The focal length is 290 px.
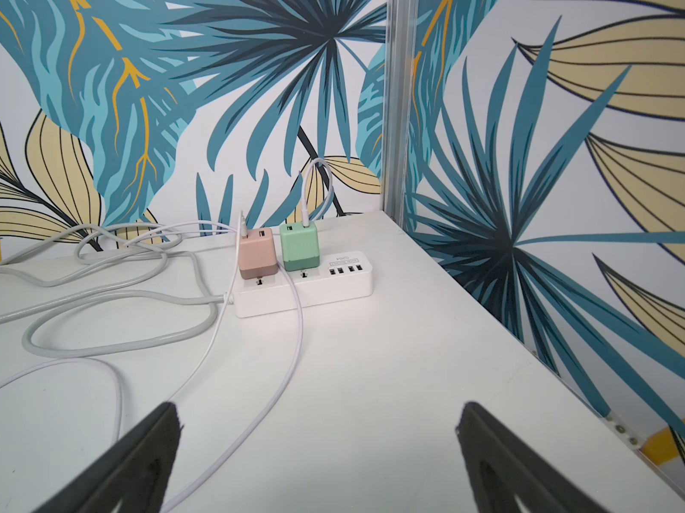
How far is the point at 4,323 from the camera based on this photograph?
1.005 ft

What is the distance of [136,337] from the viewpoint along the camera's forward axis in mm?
290

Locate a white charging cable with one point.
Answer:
[301,323]

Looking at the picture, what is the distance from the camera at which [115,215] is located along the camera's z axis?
0.464 metres

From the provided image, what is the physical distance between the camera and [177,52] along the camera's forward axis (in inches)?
15.74

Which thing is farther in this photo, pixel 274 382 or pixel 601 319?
pixel 601 319

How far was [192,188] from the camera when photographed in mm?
489

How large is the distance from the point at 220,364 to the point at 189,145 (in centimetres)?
36.0

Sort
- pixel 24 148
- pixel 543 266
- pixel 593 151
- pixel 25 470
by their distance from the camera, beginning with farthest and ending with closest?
pixel 24 148 → pixel 543 266 → pixel 593 151 → pixel 25 470

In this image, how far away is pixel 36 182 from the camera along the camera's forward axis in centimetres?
40.6

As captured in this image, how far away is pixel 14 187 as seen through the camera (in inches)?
15.70

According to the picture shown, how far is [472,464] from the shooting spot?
93 mm

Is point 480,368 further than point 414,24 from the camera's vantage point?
No

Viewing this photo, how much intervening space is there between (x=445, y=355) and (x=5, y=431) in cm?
36.8

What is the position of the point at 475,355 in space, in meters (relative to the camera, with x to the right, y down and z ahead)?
(0.119, 0.084, 0.275)

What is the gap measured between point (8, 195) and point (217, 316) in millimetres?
413

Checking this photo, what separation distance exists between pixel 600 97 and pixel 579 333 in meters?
0.192

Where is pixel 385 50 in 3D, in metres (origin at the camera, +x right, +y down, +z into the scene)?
(0.071, -0.324, 0.490)

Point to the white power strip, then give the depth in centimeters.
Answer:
[303,293], 32.4 centimeters
